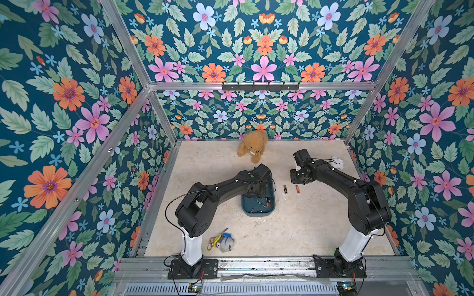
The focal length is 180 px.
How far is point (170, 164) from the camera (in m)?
1.146
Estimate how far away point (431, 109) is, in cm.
68.8
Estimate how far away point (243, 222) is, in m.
0.886
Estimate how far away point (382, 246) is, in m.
0.813
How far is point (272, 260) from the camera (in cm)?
78.3
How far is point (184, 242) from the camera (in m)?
0.577
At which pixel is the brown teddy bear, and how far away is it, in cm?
(253, 144), 97.8 cm
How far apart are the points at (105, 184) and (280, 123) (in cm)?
94.8
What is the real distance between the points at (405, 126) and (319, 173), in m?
0.501
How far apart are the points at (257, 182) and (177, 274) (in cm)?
50.5
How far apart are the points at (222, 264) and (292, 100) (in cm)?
90.6
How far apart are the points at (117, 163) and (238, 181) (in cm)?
55.0
